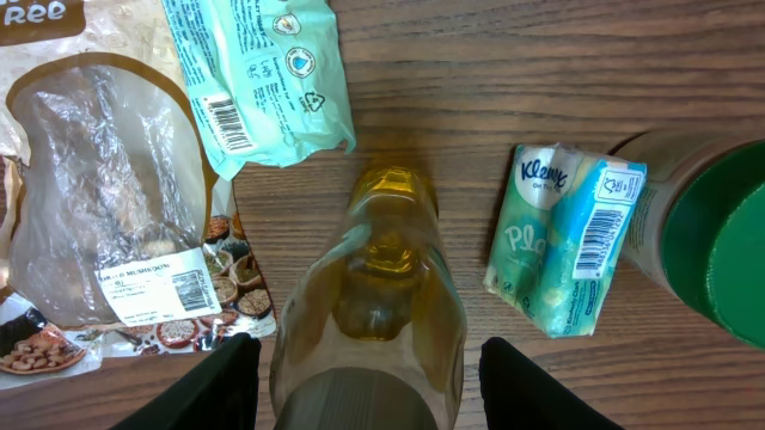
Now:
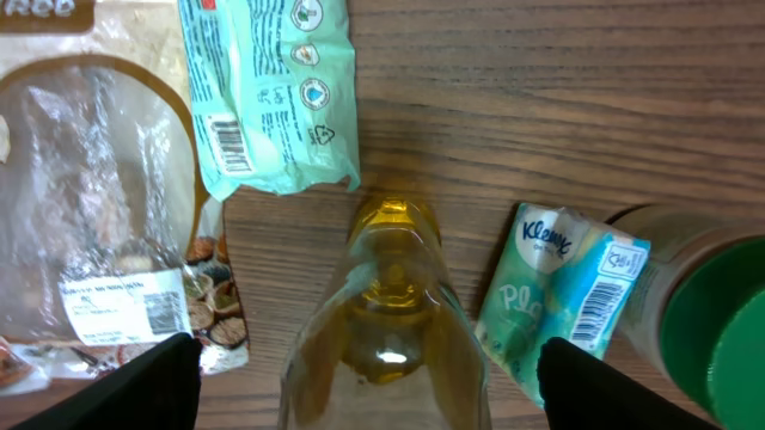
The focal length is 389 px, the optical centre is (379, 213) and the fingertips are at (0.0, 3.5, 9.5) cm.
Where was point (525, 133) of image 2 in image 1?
[515, 74]
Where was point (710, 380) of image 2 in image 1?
[709, 286]
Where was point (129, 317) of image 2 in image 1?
[162, 296]
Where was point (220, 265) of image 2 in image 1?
[237, 241]
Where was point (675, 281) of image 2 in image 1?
[672, 197]
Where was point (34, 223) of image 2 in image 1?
[63, 218]
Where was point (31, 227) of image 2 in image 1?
[61, 222]
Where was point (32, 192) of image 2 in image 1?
[57, 190]
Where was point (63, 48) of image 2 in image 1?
[62, 51]
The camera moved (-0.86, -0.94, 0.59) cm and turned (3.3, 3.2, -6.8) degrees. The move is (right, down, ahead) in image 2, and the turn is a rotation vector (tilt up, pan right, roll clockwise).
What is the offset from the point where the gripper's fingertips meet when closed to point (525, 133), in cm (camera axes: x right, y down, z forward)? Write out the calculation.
Same point in image 1: (515, 74)
Lens distortion: small
With the camera's turn undone = (515, 74) rotated by (-3.3, -3.2, 6.8) degrees = (503, 116)
Parallax in x = 503 − 525 = -22 px
Pixels from centre = 503 − 379 = 124 px
Depth = (focal length × move right − pixels from centre × move ahead) / parallax = (389 × (-0.86) − 124 × 0.59) / (-22) = (-334.54 − 73.16) / (-22) = -407.7 / (-22) = 18.5 cm
Right of the camera = (x − centre x) × depth / focal length = (525 − 379) × 18.5 / 389 = 6.9 cm
Down from the camera = (y − centre y) × depth / focal length = (133 − 213) × 18.5 / 389 = -3.8 cm
From the fingertips = (right, down, depth) − fingertips = (6.9, -3.8, 18.5) − (0.0, 3.5, 9.5) = (6.9, -7.3, 9.0) cm
Between the fingers? no
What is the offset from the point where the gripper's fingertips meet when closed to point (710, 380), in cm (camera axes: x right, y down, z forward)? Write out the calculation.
Same point in image 1: (709, 286)
Lens distortion: small
With the camera's turn undone = (709, 286) rotated by (-3.3, -3.2, 6.8) degrees = (666, 342)
Parallax in x = 666 − 710 = -44 px
Pixels from centre = 666 − 379 = 287 px
Depth = (focal length × move right − pixels from centre × move ahead) / parallax = (389 × (-0.86) − 287 × 0.59) / (-44) = (-334.54 − 169.33) / (-44) = -503.87 / (-44) = 11.5 cm
Right of the camera = (x − centre x) × depth / focal length = (710 − 379) × 11.5 / 389 = 9.8 cm
Down from the camera = (y − centre y) × depth / focal length = (380 − 213) × 11.5 / 389 = 4.9 cm
From the fingertips = (right, down, depth) − fingertips = (9.8, 4.9, 11.5) − (0.0, 3.5, 9.5) = (9.8, 1.4, 2.0) cm
Between the fingers? no
